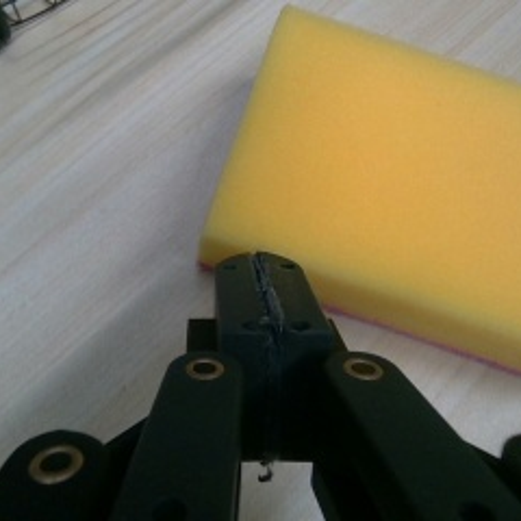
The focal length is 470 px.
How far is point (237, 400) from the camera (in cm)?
6.5
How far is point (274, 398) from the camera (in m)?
0.078
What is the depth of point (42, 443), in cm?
6.0
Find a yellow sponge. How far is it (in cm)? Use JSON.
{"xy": [456, 194], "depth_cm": 11.5}
